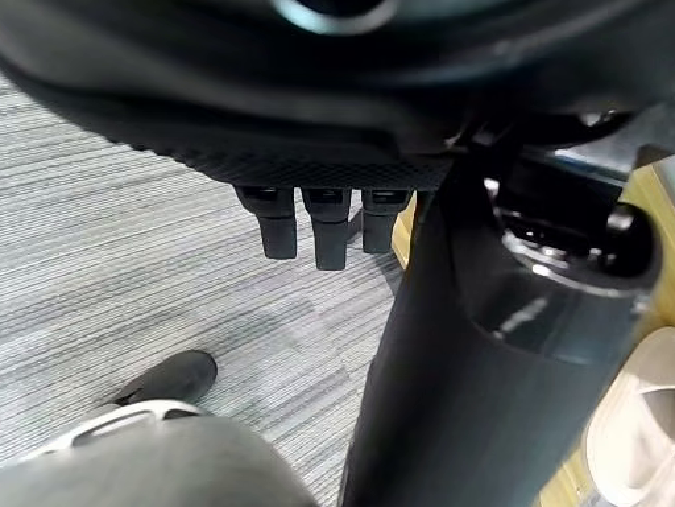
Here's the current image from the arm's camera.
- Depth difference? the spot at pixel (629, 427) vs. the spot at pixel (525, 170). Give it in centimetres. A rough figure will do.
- 30 centimetres
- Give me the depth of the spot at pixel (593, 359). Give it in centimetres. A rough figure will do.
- 5 centimetres
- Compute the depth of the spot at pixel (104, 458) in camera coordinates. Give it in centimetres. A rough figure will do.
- 8 centimetres
